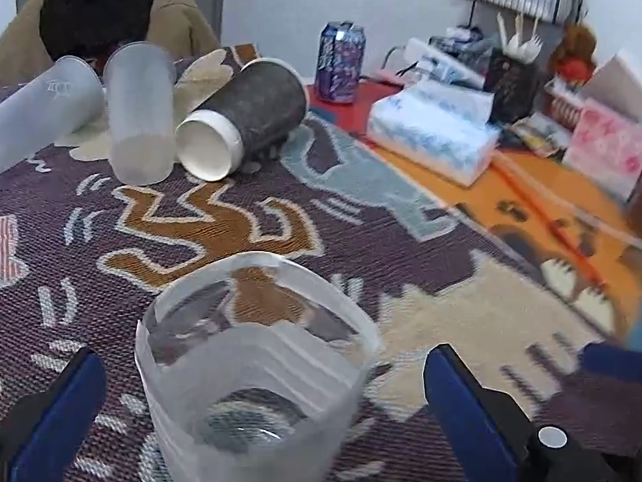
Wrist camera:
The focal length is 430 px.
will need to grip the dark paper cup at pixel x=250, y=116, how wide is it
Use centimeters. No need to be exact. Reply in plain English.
In reality, the dark paper cup at pixel x=250, y=116 is 7 centimeters wide.
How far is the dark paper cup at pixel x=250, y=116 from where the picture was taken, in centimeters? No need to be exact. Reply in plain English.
The distance from the camera to the dark paper cup at pixel x=250, y=116 is 37 centimeters.
